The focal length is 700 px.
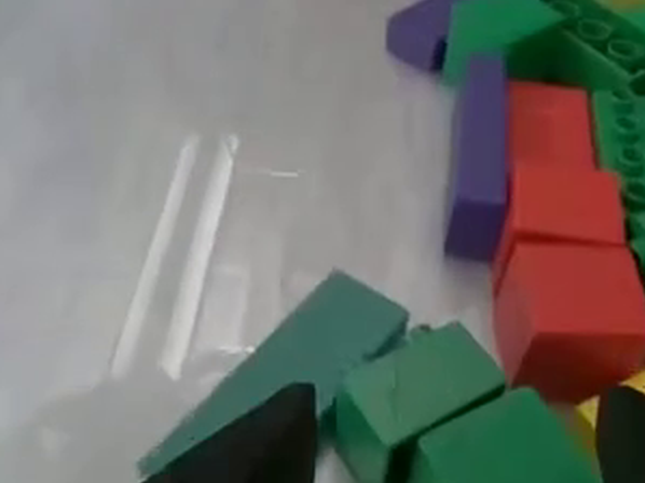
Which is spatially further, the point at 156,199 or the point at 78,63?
the point at 78,63

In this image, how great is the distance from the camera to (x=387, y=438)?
5.39 inches

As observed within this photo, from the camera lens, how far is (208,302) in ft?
0.652

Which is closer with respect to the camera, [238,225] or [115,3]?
[238,225]

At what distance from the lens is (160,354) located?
18.7cm

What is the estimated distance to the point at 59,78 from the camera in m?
0.268

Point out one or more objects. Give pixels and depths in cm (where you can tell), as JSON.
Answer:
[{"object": "teal bar", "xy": [285, 374]}, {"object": "red block", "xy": [572, 311], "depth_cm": 16.2}]

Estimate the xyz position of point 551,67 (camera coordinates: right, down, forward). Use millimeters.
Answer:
(85, -64, 260)

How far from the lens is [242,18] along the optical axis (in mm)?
302

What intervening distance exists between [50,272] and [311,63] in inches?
5.21

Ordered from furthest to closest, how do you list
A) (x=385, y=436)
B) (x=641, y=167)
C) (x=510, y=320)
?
(x=641, y=167) > (x=510, y=320) > (x=385, y=436)

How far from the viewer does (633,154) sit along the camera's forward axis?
21.4cm

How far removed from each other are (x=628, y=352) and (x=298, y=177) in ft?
0.392

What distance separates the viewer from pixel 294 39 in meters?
0.293

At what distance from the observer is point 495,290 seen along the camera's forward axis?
0.198 metres

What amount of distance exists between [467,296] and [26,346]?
0.122m

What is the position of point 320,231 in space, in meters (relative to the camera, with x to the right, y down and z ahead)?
(0.000, -0.003, 0.219)

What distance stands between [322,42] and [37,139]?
11.7 centimetres
